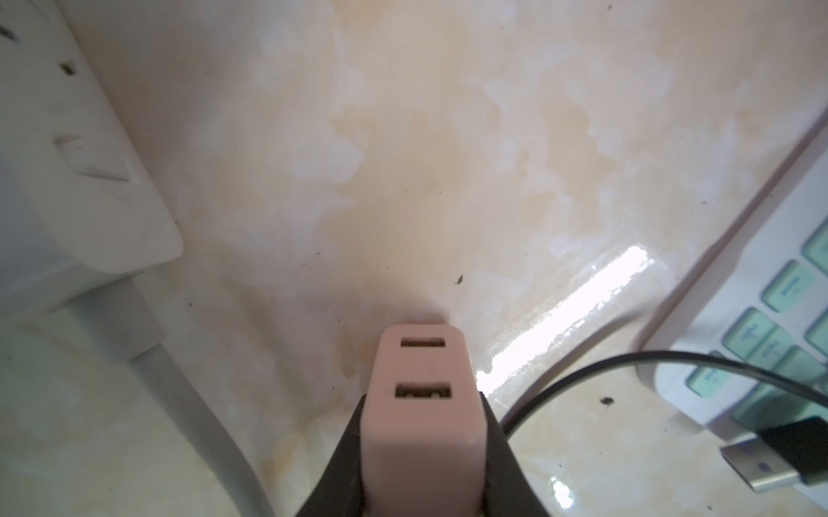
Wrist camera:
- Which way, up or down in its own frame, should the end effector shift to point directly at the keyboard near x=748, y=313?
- The gripper should go up.
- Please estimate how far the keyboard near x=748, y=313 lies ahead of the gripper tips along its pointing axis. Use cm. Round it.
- Estimated 1 cm.
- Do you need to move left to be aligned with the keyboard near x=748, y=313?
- nope
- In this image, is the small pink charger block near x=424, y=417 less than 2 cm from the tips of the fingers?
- nope
